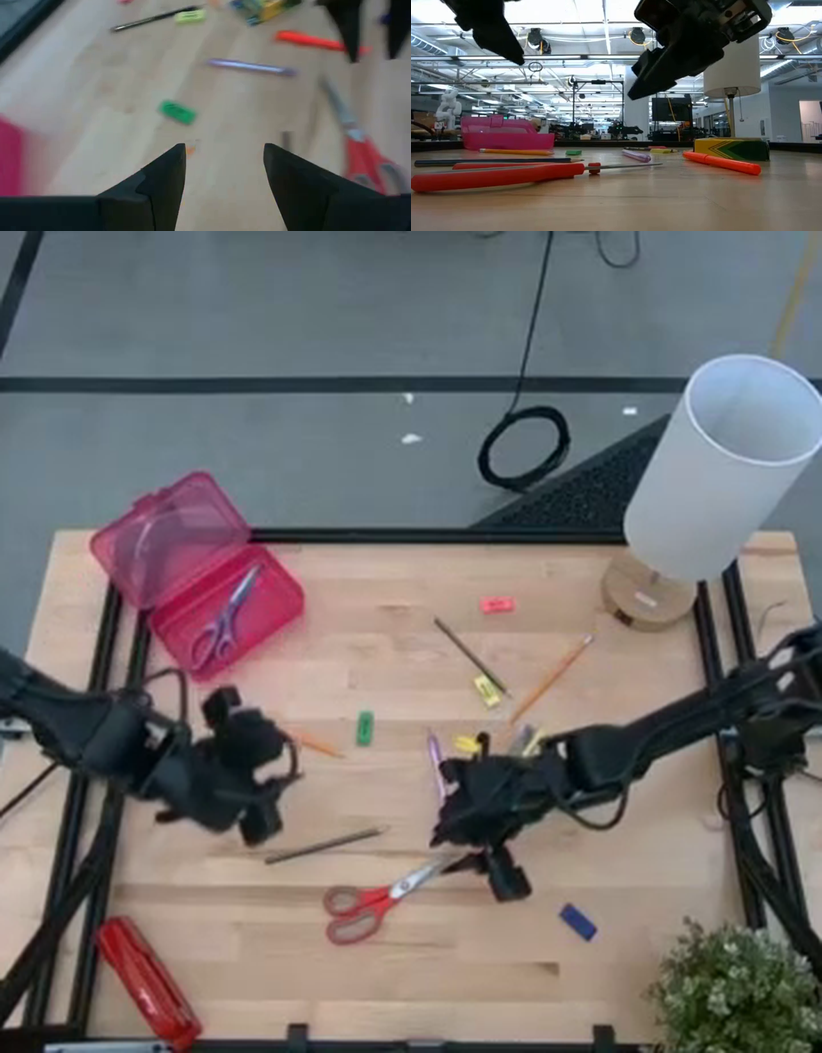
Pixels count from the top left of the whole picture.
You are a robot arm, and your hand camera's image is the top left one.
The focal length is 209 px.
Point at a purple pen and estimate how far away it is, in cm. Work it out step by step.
Pixel: (250, 66)
Opposite edges: (207, 61), (295, 73)
Span in the image = √((295 − 207)² + (73 − 61)²) = 89 px
True span ≈ 13.4 cm
Depth = focal length × true span / span in the image = 209 × 13.4 / 89 = 31.5 cm
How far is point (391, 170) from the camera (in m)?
0.244
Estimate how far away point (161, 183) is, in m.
0.068
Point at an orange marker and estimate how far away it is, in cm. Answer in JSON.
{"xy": [315, 41], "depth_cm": 32.5}
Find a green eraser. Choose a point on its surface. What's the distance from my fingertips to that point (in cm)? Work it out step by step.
Where the fingertips would meet: at (226, 153), depth ≈ 11.0 cm
Green eraser: at (178, 112), depth ≈ 28.5 cm
Ahead = object depth − fingertip depth = 28.5 − 11.0 = 17.5 cm
Right of the fingertips ≈ -4.9 cm
Down from the fingertips ≈ -2.6 cm
Total distance = √(ahead² + right² + down²) = √(17.5² + (-4.9)² + (-2.6)²) = 18.4 cm
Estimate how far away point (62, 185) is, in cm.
25.6
